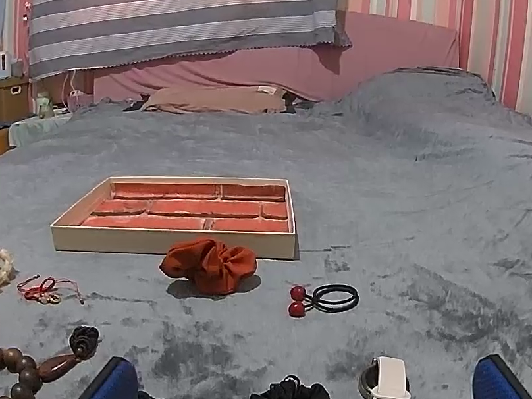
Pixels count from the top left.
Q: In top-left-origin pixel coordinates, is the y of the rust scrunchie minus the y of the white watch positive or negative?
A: negative
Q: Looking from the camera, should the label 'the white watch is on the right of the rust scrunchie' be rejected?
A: no
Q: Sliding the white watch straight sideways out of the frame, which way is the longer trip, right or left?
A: left
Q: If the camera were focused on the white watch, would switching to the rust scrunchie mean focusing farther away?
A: yes
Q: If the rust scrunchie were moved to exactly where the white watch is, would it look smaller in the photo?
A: no
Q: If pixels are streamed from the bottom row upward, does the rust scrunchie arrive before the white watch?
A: no
